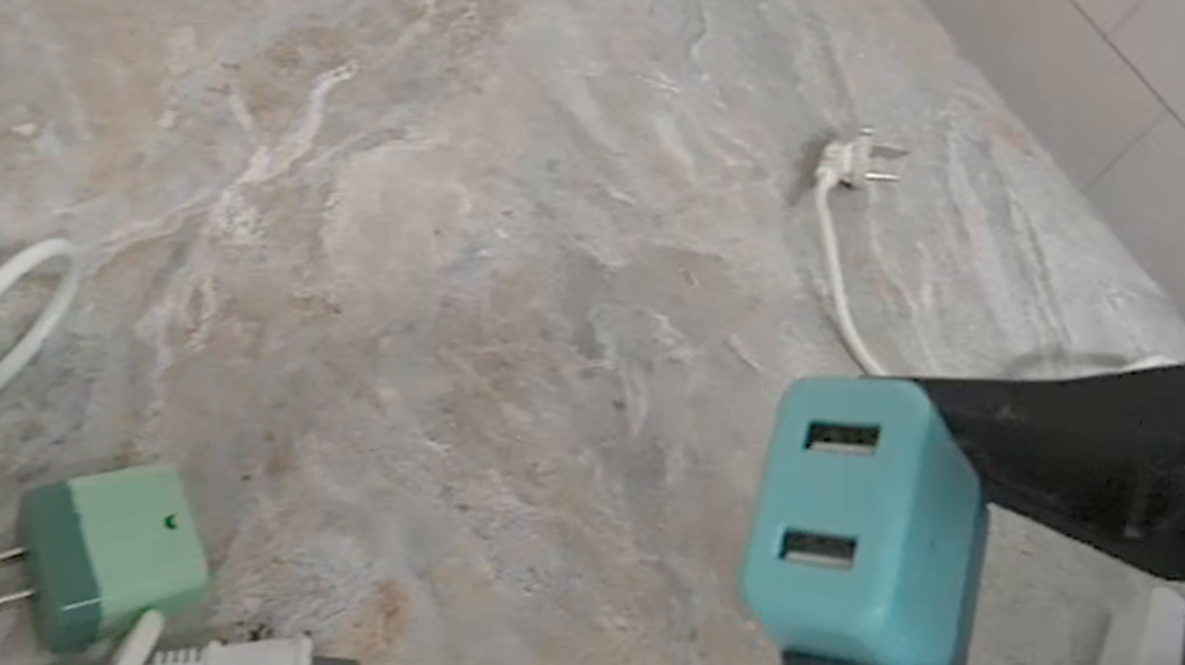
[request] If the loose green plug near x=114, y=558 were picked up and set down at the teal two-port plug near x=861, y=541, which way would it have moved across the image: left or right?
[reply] right
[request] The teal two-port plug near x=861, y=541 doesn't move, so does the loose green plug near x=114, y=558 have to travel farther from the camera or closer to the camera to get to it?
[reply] closer
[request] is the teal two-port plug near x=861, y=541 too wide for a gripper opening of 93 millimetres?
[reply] No.
